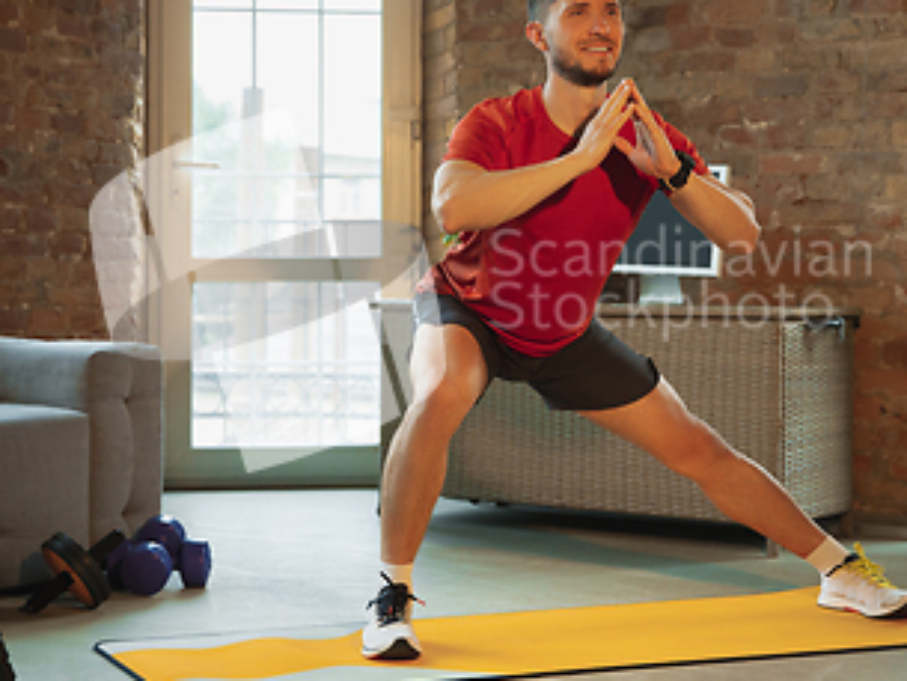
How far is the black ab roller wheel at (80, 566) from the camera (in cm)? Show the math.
Edges: (21, 609), (123, 534)
Real span ≈ 28.6 cm
Span in the image = sqrt((123 - 21)^2 + (609 - 534)^2) = 127 px
Focal length ≈ 1370 px
Distance from the camera = focal length * real span / span in the image = 1370 * 28.6 / 127 = 308.5 cm
